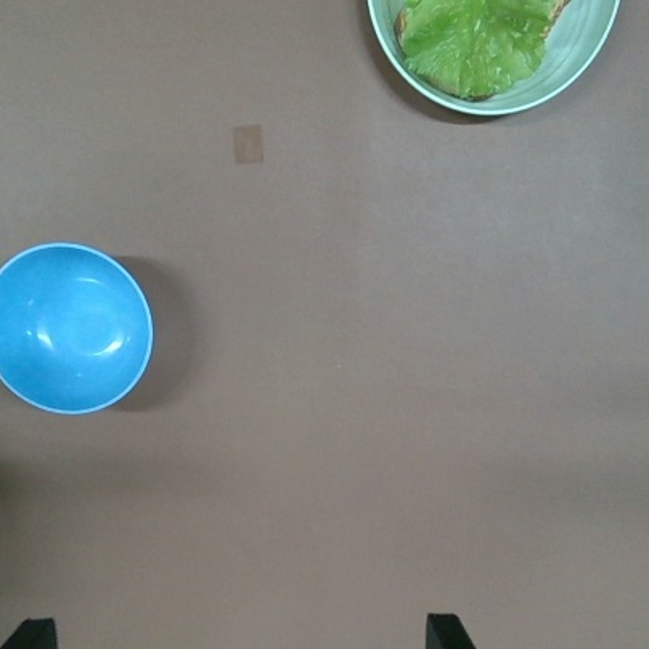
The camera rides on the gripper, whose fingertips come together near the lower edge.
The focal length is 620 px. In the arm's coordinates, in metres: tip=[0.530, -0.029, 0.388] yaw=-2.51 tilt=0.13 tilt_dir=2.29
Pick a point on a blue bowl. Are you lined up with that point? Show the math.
Blue bowl: at (66, 333)
Spot straight below the gripper: (267, 368)
Error right in the image ~ -0.171 m
Error up in the image ~ 0.036 m
Image right, in the arm's axes = (cos(yaw), sin(yaw)) = (cos(-2.51), sin(-2.51)) = (-0.807, -0.590)
Image up, in the arm's axes = (-sin(yaw), cos(yaw)) = (0.590, -0.807)
Move = error right * image right + error up * image up = -0.171 * (-0.807, -0.590) + 0.036 * (0.590, -0.807) = (0.159, 0.072) m
Goal = tip + move = (0.530, -0.029) + (0.159, 0.072) = (0.689, 0.043) m
Distance to move = sqrt(0.159**2 + 0.072**2) = 0.175 m
Lined up (within 0.02 m)? 0.175 >= 0.02, so no
